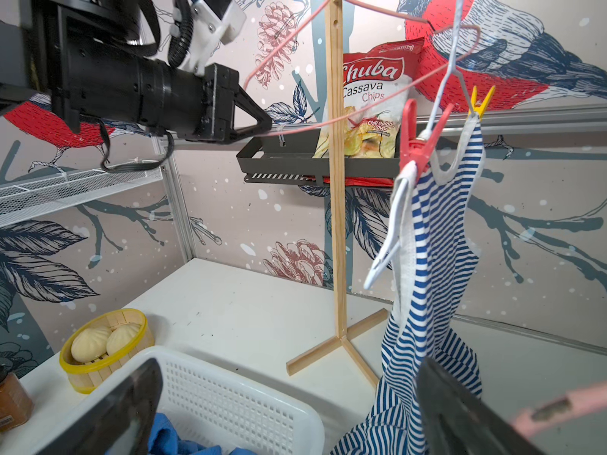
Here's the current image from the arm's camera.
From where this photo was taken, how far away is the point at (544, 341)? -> Estimated at 0.569 metres.
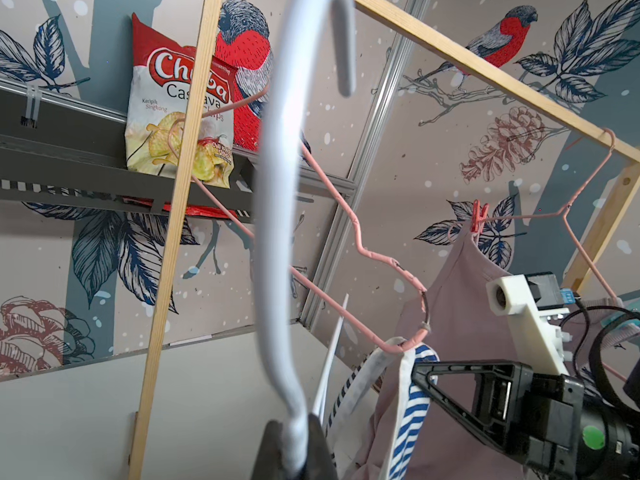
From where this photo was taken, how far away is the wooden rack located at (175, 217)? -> Estimated at 0.276 metres.
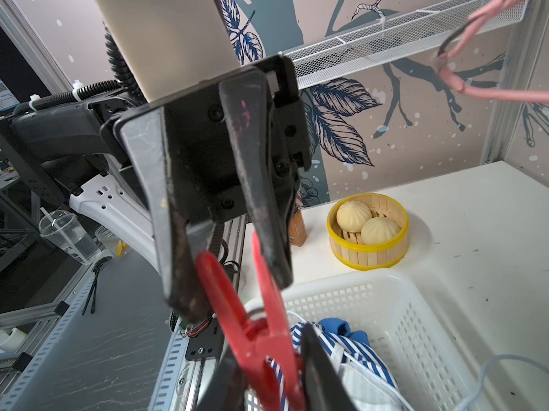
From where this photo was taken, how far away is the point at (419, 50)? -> Estimated at 0.447 metres.
